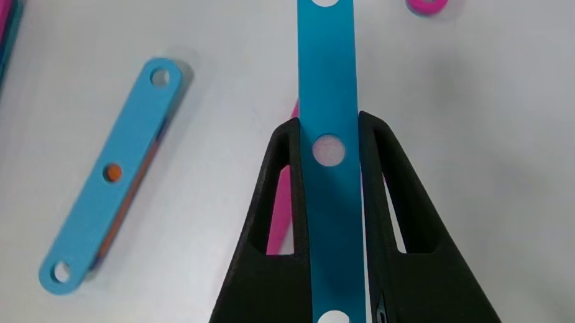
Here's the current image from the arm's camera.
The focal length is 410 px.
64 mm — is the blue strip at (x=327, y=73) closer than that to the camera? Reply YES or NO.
NO
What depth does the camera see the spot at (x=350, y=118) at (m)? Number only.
0.127
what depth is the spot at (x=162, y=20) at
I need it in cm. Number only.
20.8
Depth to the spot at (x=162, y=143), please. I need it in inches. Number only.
7.9
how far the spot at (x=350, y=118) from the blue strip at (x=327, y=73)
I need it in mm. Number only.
16
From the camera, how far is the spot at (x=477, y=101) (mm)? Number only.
192
